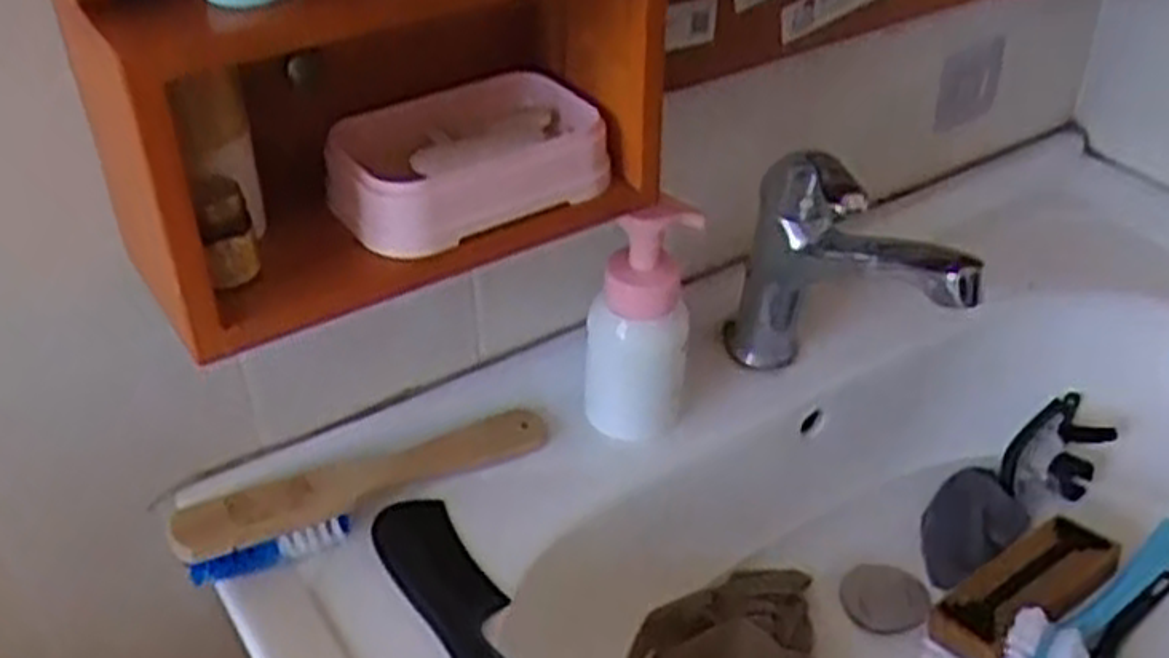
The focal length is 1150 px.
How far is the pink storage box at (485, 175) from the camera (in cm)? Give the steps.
Edge pixels: (328, 204), (606, 125)
Physical size across the view ≈ 14.7 cm
Size in the image = √((606 − 328)² + (204 − 125)²) = 289 px
Distance = focal length × physical size ÷ size in the image = 1150 × 14.7 ÷ 289 = 58.5 cm
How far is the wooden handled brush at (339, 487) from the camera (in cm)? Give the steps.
Edge pixels: (172, 549), (548, 437)
Physical size across the view ≈ 23.7 cm
Size in the image = √((548 − 172)² + (549 − 437)²) = 392 px
Distance = focal length × physical size ÷ size in the image = 1150 × 23.7 ÷ 392 = 69.5 cm
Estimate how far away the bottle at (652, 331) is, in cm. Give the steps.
Edge pixels: (664, 194), (633, 441)
Physical size across the view ≈ 15.7 cm
Size in the image = √((664 − 633)² + (441 − 194)²) = 249 px
Distance = focal length × physical size ÷ size in the image = 1150 × 15.7 ÷ 249 = 72.5 cm
